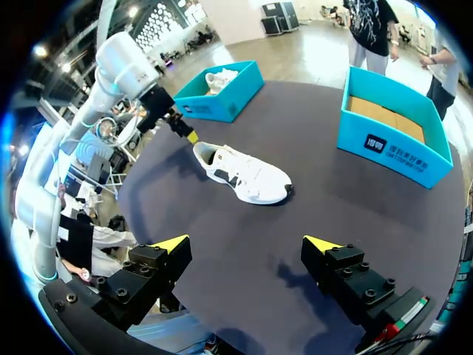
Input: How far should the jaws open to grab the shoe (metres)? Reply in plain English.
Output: I'd estimate 0.10 meters.
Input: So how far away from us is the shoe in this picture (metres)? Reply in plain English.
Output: 0.38 meters from the camera.
